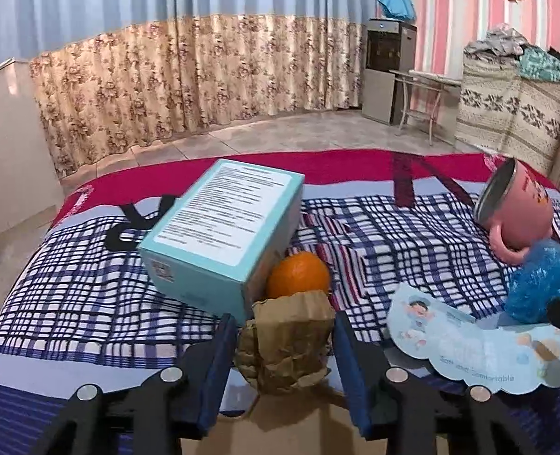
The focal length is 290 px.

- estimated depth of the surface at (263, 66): 2126 mm
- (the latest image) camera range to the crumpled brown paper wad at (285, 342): 104 mm
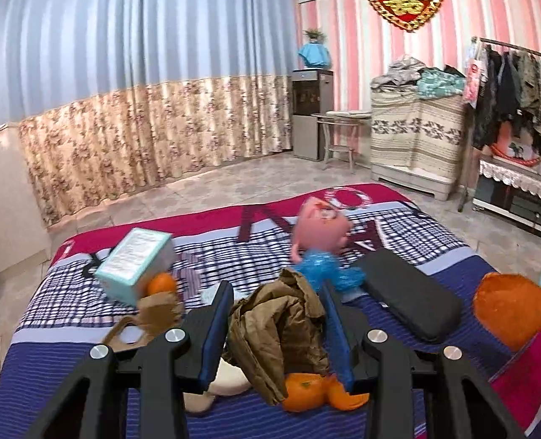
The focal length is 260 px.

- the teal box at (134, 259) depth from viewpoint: 306 mm
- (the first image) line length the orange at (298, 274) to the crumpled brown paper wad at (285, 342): 58 mm
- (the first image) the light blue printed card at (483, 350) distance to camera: 139 mm
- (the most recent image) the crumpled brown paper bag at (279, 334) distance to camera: 94 mm
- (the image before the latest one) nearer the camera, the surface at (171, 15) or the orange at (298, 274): The orange at (298, 274)
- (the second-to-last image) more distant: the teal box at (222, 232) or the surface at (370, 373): The teal box at (222, 232)
